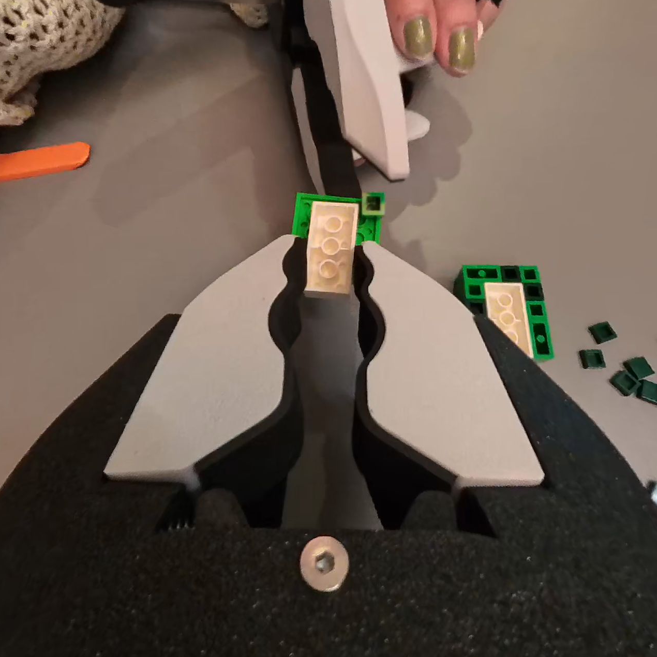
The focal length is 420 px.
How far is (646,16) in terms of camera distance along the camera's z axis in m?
0.238

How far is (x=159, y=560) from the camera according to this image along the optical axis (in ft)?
0.176

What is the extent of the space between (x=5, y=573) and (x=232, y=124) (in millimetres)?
229

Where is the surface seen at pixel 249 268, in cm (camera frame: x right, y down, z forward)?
(-2.1, -1.7, 10.9)

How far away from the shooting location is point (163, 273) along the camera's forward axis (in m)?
0.204

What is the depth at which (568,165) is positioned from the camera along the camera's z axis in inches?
8.27

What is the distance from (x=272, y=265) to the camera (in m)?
0.110

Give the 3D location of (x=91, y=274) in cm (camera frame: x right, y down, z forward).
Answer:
(-11.8, -2.9, 20.5)

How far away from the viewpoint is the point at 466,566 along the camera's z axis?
54 millimetres

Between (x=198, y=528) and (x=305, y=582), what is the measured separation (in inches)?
0.59

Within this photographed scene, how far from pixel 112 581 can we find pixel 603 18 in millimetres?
354

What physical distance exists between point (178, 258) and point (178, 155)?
6.6 cm

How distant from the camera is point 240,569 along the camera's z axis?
5.3cm

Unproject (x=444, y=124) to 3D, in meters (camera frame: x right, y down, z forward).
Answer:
(0.065, -0.117, 0.222)

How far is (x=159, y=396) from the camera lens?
0.077 meters

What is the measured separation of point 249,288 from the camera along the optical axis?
10.2 centimetres
